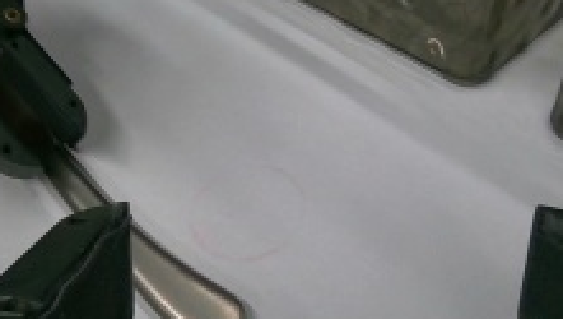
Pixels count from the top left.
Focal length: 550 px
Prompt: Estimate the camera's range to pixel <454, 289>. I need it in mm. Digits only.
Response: 157

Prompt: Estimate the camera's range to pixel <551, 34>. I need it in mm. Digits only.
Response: 222

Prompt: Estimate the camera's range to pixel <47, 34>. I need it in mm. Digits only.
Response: 272

